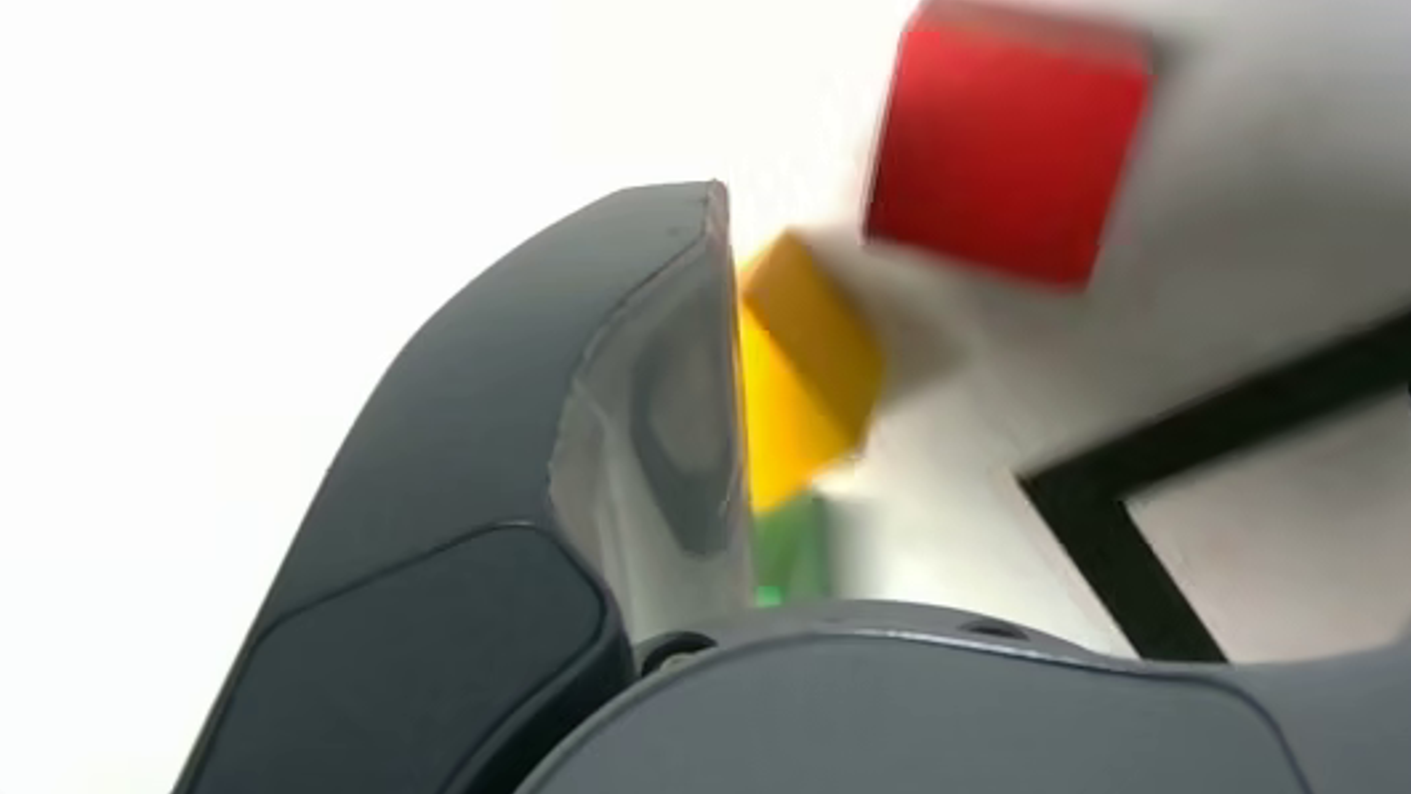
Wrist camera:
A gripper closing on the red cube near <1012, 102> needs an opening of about 4 cm.
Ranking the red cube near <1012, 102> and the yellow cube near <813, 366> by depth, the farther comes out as the yellow cube.
